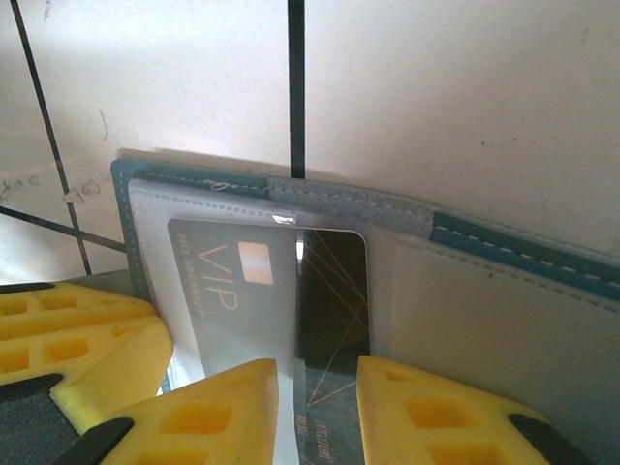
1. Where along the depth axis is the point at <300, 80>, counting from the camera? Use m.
0.083 m
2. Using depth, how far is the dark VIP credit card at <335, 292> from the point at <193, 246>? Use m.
0.041 m
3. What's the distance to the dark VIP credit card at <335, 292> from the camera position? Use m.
0.089 m
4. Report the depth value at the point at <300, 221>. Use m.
0.086 m
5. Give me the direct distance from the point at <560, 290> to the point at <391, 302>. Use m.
0.033 m
